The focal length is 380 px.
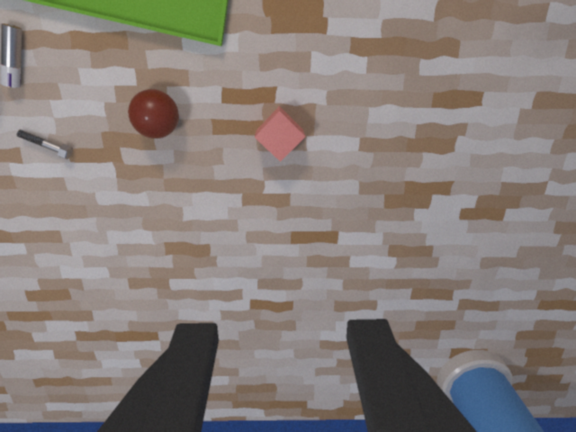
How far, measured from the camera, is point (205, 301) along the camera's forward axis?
44.7 cm

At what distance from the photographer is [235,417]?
20.66 inches

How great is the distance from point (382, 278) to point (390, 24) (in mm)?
262

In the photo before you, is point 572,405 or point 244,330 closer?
point 244,330

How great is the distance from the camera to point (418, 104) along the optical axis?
0.364 m

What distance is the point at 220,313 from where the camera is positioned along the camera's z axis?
455 millimetres

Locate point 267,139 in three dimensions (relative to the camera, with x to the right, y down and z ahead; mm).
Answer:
(-18, -69, 341)

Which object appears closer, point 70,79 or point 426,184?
point 70,79

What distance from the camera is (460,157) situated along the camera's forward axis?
0.385 m

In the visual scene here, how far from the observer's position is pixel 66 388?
19.53 inches

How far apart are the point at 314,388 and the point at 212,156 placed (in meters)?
0.333

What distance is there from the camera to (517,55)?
0.349 meters

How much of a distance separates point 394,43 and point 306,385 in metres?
0.417

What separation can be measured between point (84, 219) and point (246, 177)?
177 millimetres

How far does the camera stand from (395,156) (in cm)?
38.3

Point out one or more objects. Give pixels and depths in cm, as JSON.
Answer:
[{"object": "battery", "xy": [11, 55], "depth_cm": 32.6}, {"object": "bolt", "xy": [47, 144], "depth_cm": 36.0}, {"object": "ball", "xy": [153, 113], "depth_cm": 32.0}, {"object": "block", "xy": [279, 134], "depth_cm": 34.0}]

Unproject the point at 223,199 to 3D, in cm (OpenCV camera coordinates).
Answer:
(-6.7, -1.7, 39.7)

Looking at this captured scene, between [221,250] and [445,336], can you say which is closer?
[221,250]
